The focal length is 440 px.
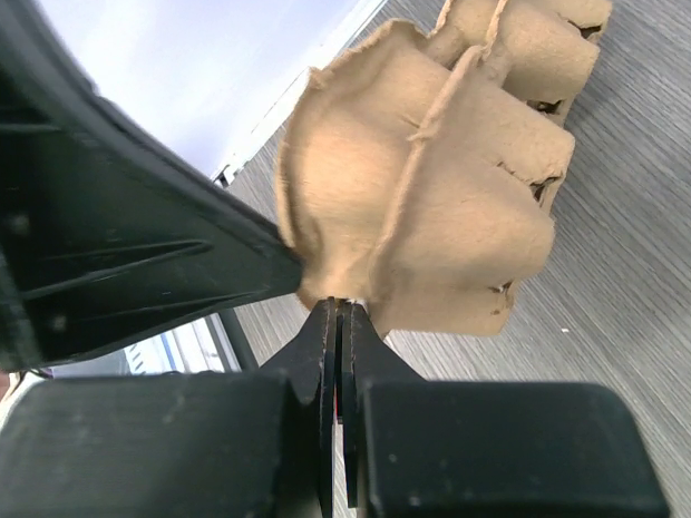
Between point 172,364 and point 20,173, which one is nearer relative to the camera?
point 20,173

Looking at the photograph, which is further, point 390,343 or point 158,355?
point 158,355

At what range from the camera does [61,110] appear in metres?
0.093

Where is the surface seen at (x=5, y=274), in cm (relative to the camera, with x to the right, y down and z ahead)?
(-7.8, 0.4, 9.9)

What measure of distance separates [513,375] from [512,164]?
0.151 meters

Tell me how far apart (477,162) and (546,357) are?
0.498ft

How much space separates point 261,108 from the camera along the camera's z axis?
445 millimetres

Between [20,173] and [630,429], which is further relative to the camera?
[20,173]

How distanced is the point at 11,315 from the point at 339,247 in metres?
0.089

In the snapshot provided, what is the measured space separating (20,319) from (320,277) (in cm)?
8.4

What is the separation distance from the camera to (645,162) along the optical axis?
0.229 m

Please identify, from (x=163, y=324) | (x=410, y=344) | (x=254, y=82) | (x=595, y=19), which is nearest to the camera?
(x=163, y=324)

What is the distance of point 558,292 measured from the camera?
24.6cm

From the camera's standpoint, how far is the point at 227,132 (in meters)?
0.465

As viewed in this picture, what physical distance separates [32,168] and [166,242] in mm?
36

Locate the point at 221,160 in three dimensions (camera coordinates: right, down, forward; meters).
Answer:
(-0.133, -0.105, 0.469)

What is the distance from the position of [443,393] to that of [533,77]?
205 mm

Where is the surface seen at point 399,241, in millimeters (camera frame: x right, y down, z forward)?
(17, -6, 135)

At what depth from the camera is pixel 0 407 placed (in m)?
0.625

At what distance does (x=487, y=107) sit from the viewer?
15.0 cm

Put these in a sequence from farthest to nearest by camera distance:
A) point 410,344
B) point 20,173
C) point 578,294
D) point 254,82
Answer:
point 254,82 > point 410,344 > point 578,294 > point 20,173

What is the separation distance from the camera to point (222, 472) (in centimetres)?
3.0

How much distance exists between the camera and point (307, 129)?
0.128m
